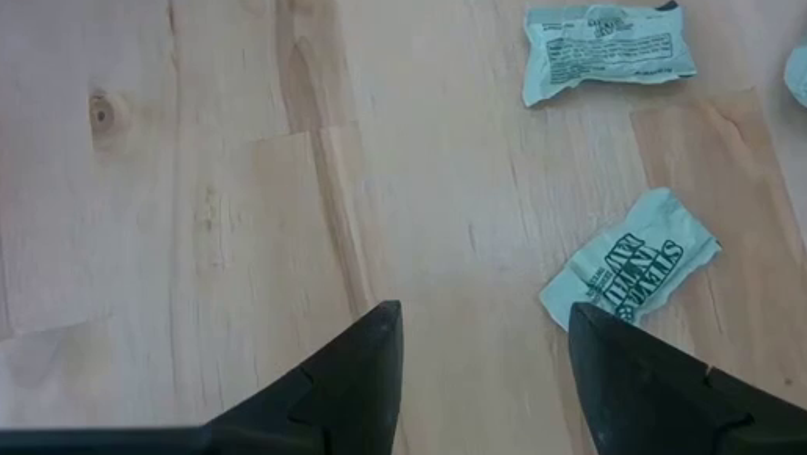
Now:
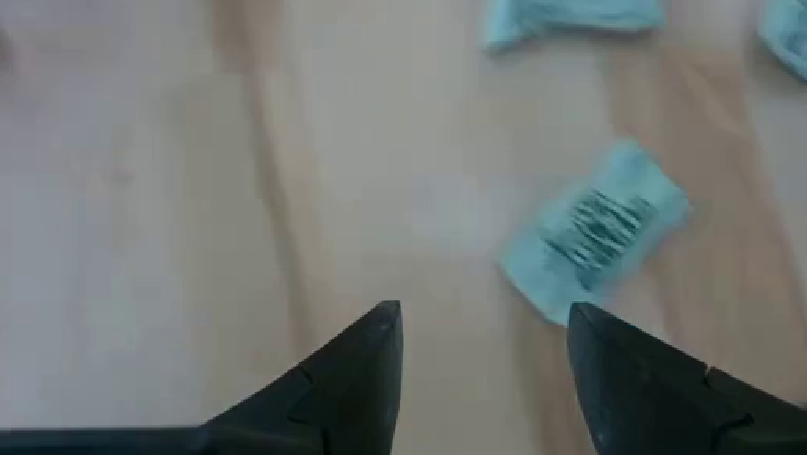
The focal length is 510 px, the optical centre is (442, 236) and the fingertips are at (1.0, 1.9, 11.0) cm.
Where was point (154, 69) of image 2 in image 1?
[233, 126]
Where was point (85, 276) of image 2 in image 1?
[179, 306]
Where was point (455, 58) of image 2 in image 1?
[499, 115]
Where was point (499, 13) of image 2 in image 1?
[538, 73]
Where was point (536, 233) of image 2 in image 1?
[574, 274]
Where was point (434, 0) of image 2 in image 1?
[480, 62]
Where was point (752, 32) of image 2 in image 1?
[779, 82]
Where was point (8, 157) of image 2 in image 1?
[111, 204]
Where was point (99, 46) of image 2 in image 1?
[186, 105]
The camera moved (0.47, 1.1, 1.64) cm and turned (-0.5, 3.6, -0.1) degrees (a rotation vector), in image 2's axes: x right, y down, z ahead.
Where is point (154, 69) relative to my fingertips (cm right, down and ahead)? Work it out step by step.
Same point in image 1: (233, 126)
Lens distortion: small
Corrected for the turn = (233, 126) rotated by (0.5, -3.6, 0.1) degrees = (194, 118)
Shift in y = 118 − 69 = 49 px
Pixels from centre = 118 − 236 = -118 px
Depth = (focal length × move down − pixels from centre × move ahead) / shift = (510 × 1.1 − (-118) × 1.64) / 49 = (561 − (-193.52)) / 49 = 754.52 / 49 = 15.4 cm
Right of the camera = (x − centre x) × depth / focal length = (154 − 442) × 15.4 / 510 = -8.7 cm
Down from the camera = (y − centre y) × depth / focal length = (69 − 236) × 15.4 / 510 = -5.0 cm
From the fingertips = (right, down, depth) − fingertips = (-8.7, -5.0, 15.4) − (1.0, 1.9, 11.0) = (-9.7, -6.9, 4.4) cm
Between the fingers? no
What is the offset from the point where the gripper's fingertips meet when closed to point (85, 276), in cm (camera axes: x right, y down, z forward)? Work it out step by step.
Same point in image 1: (179, 306)
Lens distortion: small
Corrected for the turn = (179, 306) rotated by (0.5, -3.6, 0.1) degrees = (137, 303)
Shift in x = 137 − 85 = 52 px
Pixels from centre = 137 − 442 = -305 px
Depth = (focal length × move right − pixels from centre × move ahead) / shift = (510 × 0.47 − (-305) × 1.64) / 52 = (239.7 − (-500.2)) / 52 = 739.9 / 52 = 14.2 cm
Right of the camera ≈ -10.1 cm
Down from the camera ≈ 1.1 cm
From the fingertips = (right, down, depth) − fingertips = (-10.1, 1.1, 14.2) − (1.0, 1.9, 11.0) = (-11.1, -0.8, 3.2) cm
Between the fingers? no
